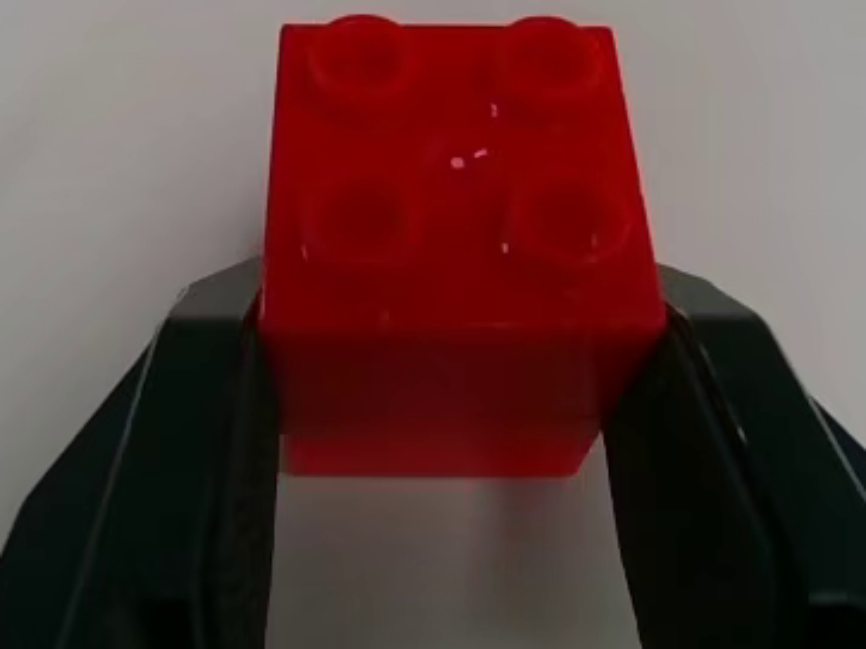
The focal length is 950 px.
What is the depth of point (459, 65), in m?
0.084
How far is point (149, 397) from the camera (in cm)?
6.6
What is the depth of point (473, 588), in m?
0.091
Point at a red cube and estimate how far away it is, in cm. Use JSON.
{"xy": [466, 306], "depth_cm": 7.3}
